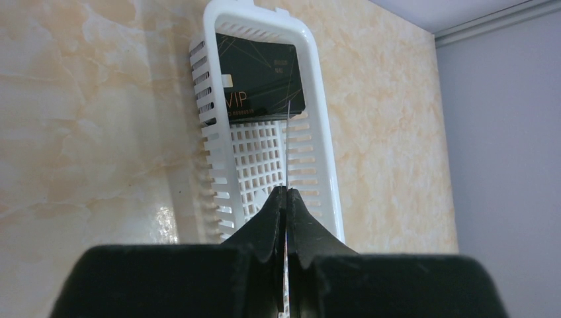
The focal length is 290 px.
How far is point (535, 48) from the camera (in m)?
0.542
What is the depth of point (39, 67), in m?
0.142
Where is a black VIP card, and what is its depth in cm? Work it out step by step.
Location: (262, 82)
Opposite edges: (256, 41), (267, 119)
Apparent span = sqrt((267 - 256)^2 + (119 - 41)^2) = 79 px
Physical span: about 5.8 cm
Depth = focal length * physical span / apparent span = 290 * 5.8 / 79 = 21.3 cm
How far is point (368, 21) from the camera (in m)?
0.396
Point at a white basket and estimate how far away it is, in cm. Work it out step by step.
Location: (244, 146)
Opposite edges: (202, 133), (327, 112)
Apparent span = sqrt((327 - 202)^2 + (133 - 112)^2) = 127 px
Physical span: about 10.2 cm
Depth = focal length * physical span / apparent span = 290 * 10.2 / 127 = 23.3 cm
